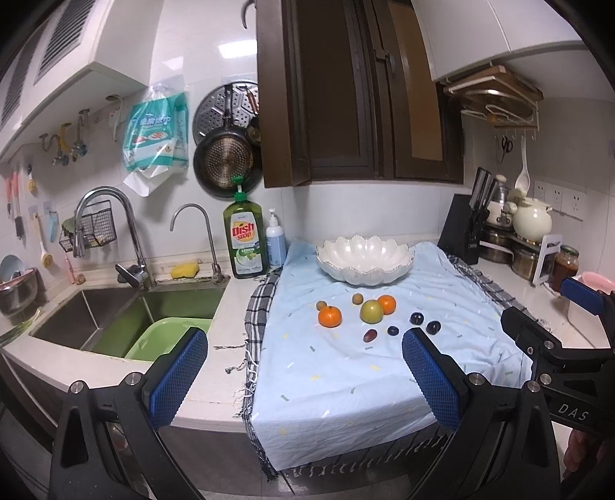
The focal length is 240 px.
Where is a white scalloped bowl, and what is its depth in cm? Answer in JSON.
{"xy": [357, 261], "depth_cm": 74.0}
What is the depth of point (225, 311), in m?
0.531
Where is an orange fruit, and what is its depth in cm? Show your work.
Position in the image: (329, 316)
Opposite edges: (318, 316), (341, 316)
Apparent size = 341 - 318 = 23 px
Physical size ≈ 4.6 cm
Depth = focal length · physical size / apparent size = 240 · 4.6 / 23 = 48.0 cm
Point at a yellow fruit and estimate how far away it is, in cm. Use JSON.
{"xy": [372, 313], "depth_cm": 44.7}
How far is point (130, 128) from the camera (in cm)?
53.1
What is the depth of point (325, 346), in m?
0.400
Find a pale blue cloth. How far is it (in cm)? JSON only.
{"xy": [331, 393], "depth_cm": 30.2}
